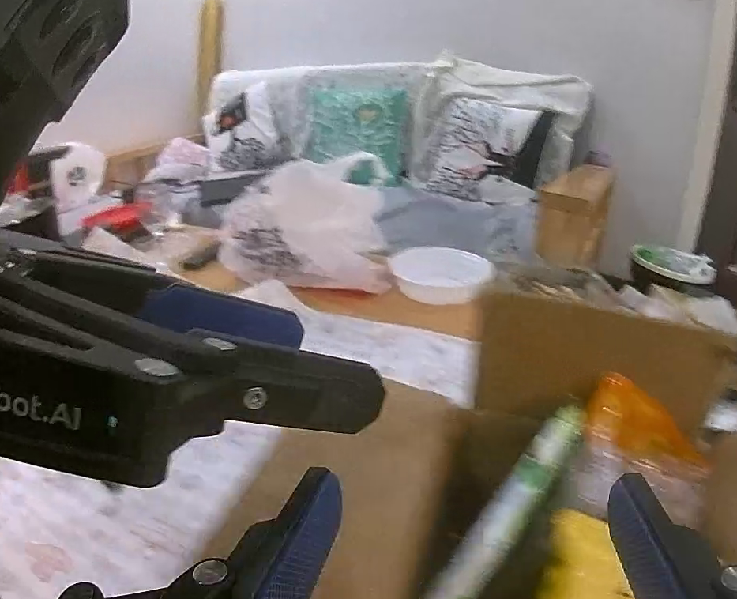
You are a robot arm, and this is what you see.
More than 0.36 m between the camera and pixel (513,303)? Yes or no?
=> No.
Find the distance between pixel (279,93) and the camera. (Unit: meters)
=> 2.01 m.
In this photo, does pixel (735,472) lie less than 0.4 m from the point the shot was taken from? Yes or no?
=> Yes.
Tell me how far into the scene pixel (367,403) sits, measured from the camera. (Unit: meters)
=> 0.13 m.
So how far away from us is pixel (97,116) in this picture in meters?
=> 1.83 m.
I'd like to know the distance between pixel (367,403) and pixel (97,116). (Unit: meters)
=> 2.28 m.
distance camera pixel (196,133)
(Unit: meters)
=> 2.39 m.
